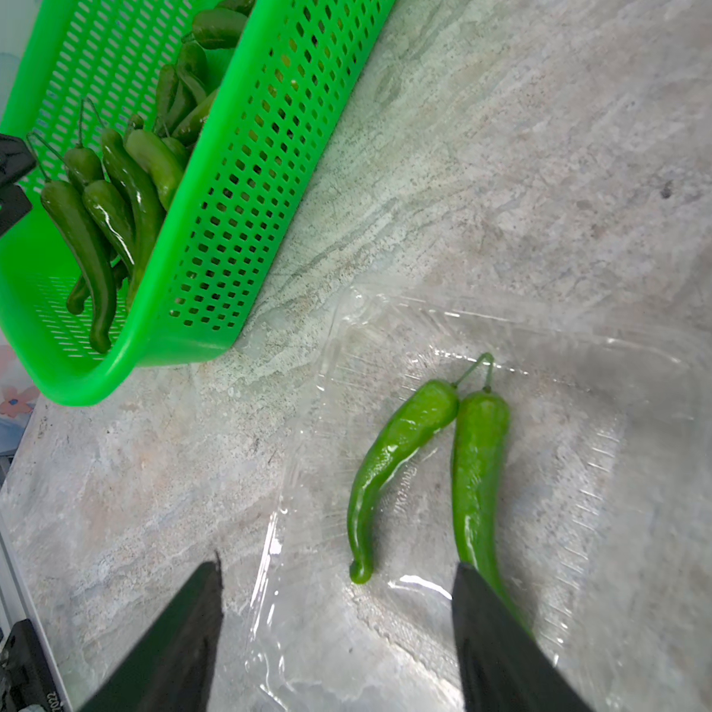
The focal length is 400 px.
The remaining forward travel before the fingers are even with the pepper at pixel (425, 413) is 0.090 meters.
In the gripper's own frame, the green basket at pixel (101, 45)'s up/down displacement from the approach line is 0.152 meters up.
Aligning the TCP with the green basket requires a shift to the left.
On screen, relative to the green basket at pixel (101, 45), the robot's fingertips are lower.
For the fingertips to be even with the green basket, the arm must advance 0.322 meters.
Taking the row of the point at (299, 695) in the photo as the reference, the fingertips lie above it.
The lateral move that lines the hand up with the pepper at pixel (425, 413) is 0.036 meters right.
